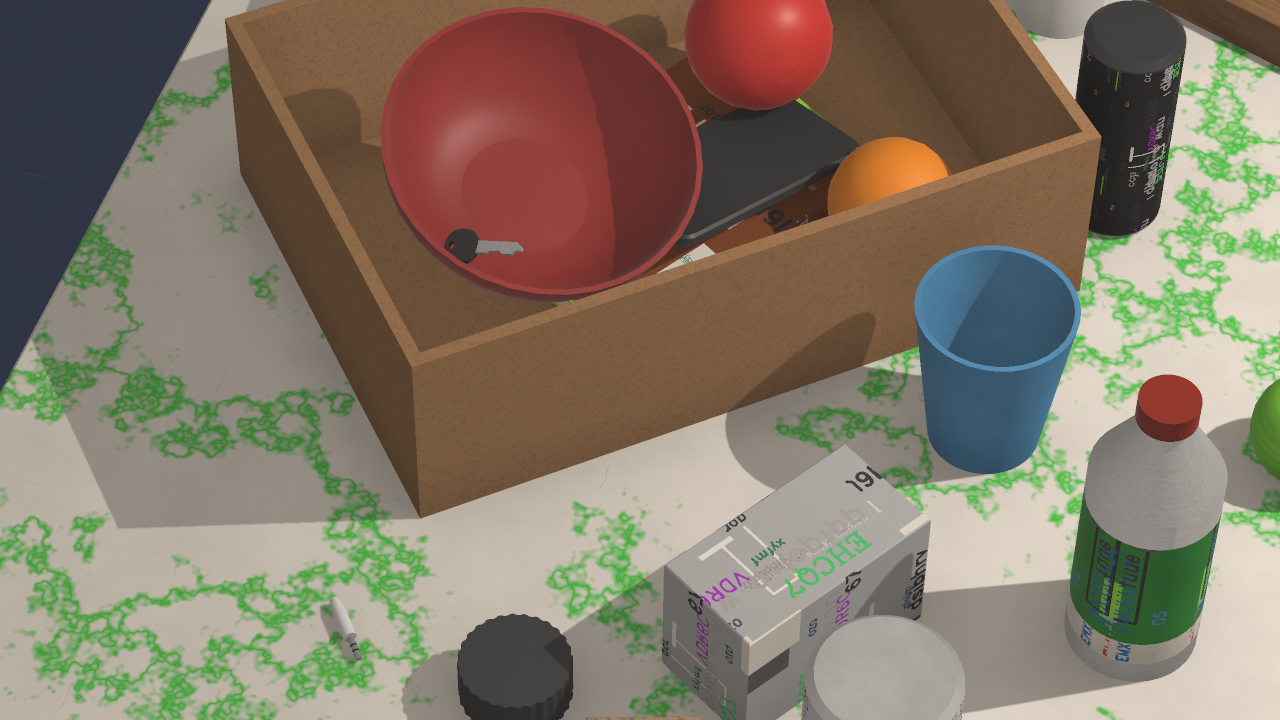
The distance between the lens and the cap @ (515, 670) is 1.9 m.
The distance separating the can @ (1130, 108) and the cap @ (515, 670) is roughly 0.4 m.
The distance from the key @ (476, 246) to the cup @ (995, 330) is 0.3 m.
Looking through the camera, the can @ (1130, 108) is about 2.1 m away.
